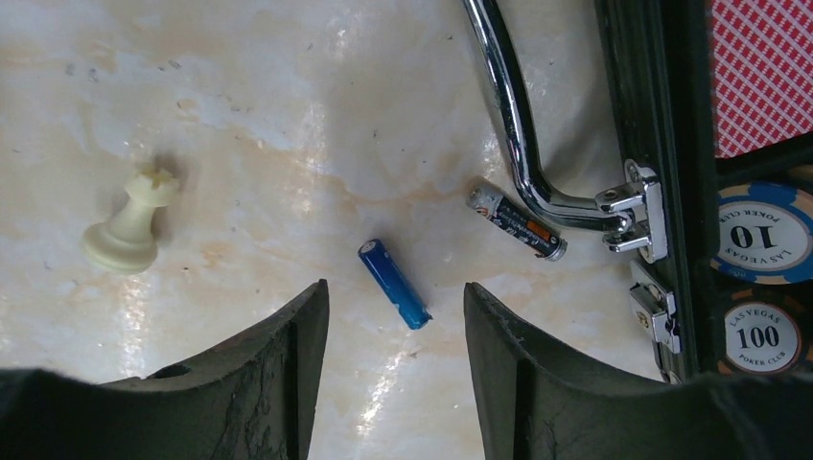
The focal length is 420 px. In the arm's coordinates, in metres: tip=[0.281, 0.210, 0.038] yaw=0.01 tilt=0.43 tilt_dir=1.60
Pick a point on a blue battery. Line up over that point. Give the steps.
Blue battery: pixel (394, 284)
Spot straight below the gripper: (396, 267)
Gap right in the image ≈ -0.001 m
Gap up in the image ≈ -0.007 m
Image right, in the arm's axes = (cos(yaw), sin(yaw)) = (cos(0.01), sin(0.01)) = (1.000, 0.010)
Image up, in the arm's axes = (-sin(yaw), cos(yaw)) = (-0.010, 1.000)
Move = gap right * image right + gap up * image up = -0.001 * (1.000, 0.010) + (-0.007) * (-0.010, 1.000) = (-0.001, -0.007) m
New position = tip + move = (0.281, 0.210) + (-0.001, -0.007) = (0.280, 0.203) m
Distance to move = sqrt((-0.001)^2 + (-0.007)^2) = 0.007 m
Lined up before the move (within 0.02 m)? 0.007 < 0.02, so yes
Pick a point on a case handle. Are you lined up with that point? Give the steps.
Case handle: pixel (508, 125)
Spot straight below the gripper: (396, 267)
Gap right in the image ≈ 0.037 m
Gap up in the image ≈ 0.057 m
Image right, in the arm's axes = (cos(yaw), sin(yaw)) = (cos(0.01), sin(0.01)) = (1.000, 0.010)
Image up, in the arm's axes = (-sin(yaw), cos(yaw)) = (-0.010, 1.000)
Move = gap right * image right + gap up * image up = 0.037 * (1.000, 0.010) + 0.057 * (-0.010, 1.000) = (0.036, 0.057) m
New position = tip + move = (0.281, 0.210) + (0.036, 0.057) = (0.317, 0.267) m
Distance to move = sqrt(0.036^2 + 0.057^2) = 0.067 m
Lined up (within 0.02 m)? 0.067 >= 0.02, so no
